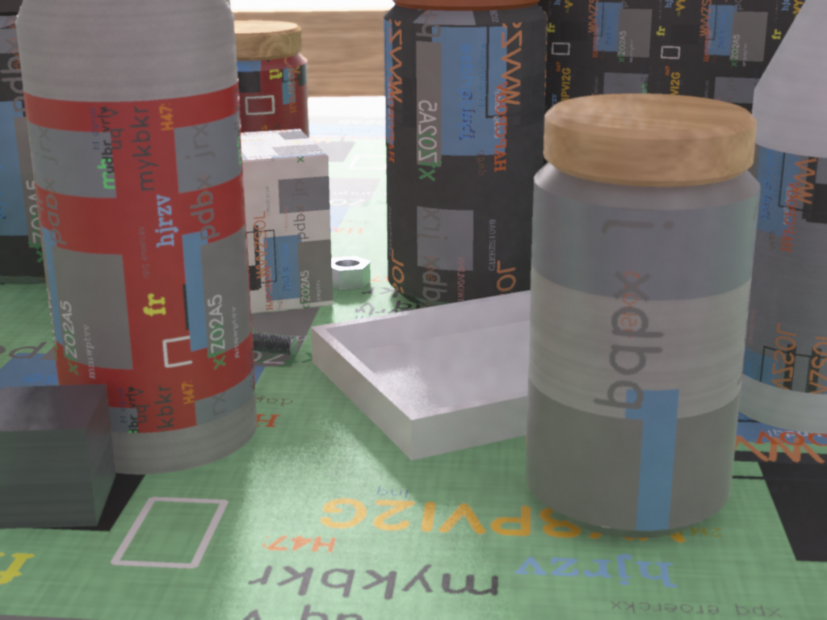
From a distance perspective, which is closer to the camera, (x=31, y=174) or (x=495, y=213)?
(x=495, y=213)

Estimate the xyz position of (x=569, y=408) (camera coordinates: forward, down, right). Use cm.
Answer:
(33.8, 2.8, 4.5)

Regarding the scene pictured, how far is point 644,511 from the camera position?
1.112 feet

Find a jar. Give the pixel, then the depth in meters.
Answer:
(639, 309), 0.318 meters

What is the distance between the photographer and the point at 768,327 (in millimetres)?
410

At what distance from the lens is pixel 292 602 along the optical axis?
319 mm

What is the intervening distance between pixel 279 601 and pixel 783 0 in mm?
350

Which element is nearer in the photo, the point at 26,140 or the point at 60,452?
the point at 60,452

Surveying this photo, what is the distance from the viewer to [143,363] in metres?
0.374

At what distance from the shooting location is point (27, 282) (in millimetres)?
568

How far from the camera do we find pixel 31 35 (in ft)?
1.142

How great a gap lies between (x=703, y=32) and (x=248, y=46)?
249 mm

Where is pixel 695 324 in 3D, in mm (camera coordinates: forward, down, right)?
(321, 4, 77)

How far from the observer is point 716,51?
530 mm

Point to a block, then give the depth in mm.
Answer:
(54, 455), 348 mm

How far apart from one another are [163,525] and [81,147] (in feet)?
0.380

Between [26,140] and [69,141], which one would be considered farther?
[26,140]

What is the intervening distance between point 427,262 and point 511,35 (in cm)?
10.4

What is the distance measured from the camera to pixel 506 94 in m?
0.495
